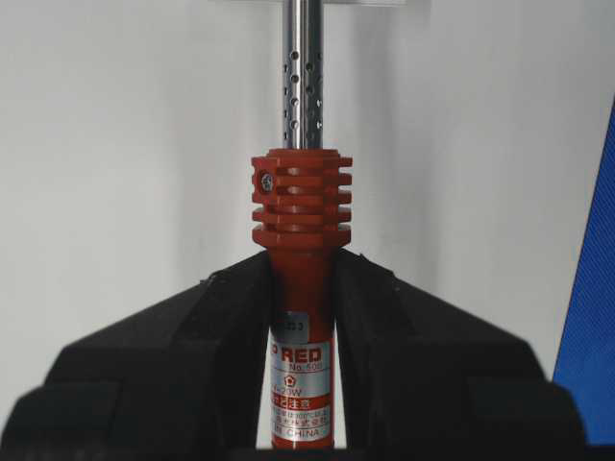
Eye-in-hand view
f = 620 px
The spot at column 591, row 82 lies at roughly 21 cm from the camera.
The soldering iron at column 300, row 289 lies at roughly 15 cm from the camera.
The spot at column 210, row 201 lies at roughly 20 cm from the camera.
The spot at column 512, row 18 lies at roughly 20 cm from the camera.
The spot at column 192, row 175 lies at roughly 20 cm from the camera.
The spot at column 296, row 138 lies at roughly 15 cm from the camera.
